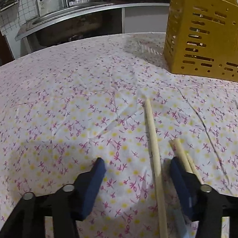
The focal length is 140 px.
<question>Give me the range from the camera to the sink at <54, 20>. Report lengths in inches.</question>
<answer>21.4 inches</answer>
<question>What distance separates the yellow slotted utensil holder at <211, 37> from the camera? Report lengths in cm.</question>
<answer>14.1 centimetres</answer>
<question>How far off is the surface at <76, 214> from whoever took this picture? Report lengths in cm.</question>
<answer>6.2 centimetres</answer>
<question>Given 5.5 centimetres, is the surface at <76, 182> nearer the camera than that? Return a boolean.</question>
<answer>false</answer>
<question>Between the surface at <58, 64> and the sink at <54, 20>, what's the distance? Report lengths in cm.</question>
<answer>54.9 centimetres</answer>
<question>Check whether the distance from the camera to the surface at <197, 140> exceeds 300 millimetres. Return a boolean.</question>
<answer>false</answer>
